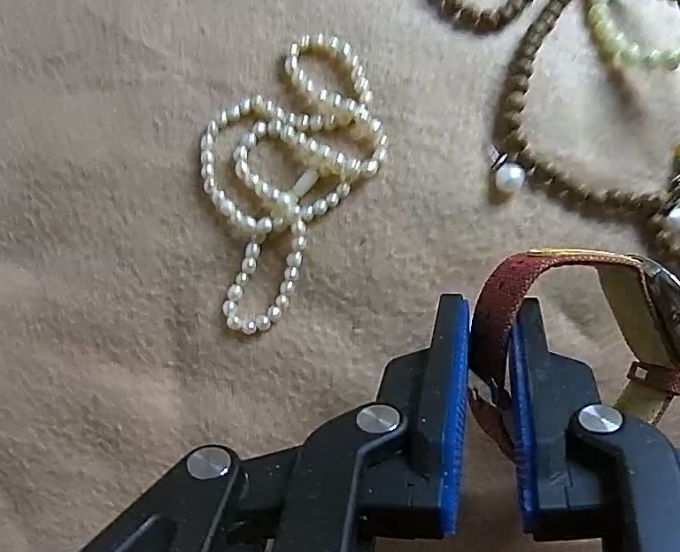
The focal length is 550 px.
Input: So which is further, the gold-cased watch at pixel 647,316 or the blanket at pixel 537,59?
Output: the blanket
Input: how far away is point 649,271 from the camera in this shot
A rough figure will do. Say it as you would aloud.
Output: eleven centimetres
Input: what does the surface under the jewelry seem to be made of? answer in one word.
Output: fabric
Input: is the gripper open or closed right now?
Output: it's partly open, with a gap between its jaws.
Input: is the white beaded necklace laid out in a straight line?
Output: no, it's looped and tangled up on itself.
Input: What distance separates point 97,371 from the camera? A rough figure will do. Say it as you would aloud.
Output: fifteen centimetres
